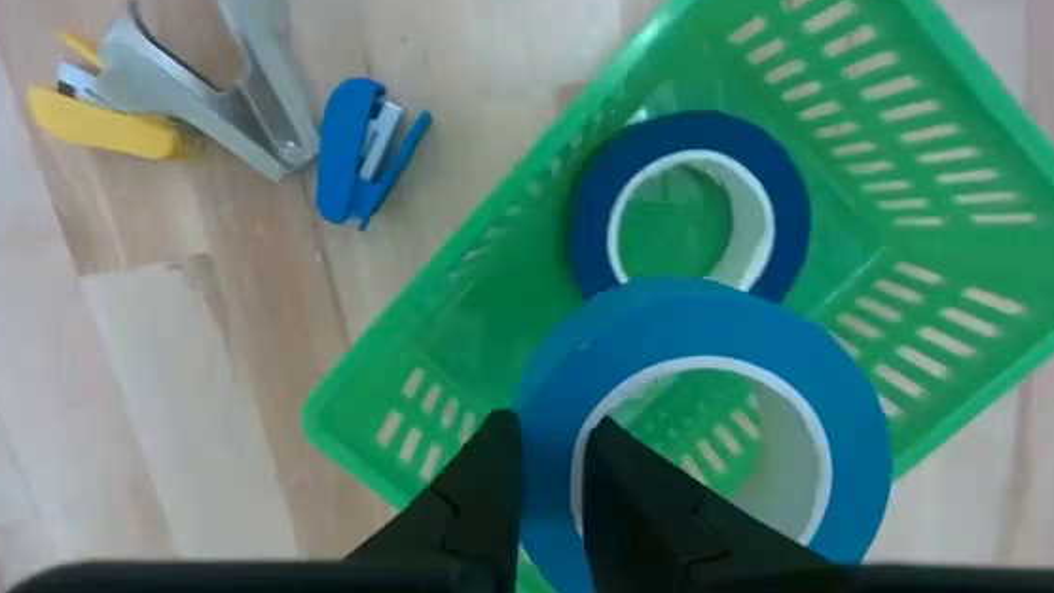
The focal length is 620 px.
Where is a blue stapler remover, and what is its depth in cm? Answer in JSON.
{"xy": [363, 118], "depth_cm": 16.2}
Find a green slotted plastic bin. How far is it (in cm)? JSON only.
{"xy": [948, 288], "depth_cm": 15.5}
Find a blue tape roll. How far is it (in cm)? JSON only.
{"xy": [656, 328], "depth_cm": 9.8}
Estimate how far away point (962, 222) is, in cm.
14.7
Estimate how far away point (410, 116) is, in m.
0.18
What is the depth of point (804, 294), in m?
0.18
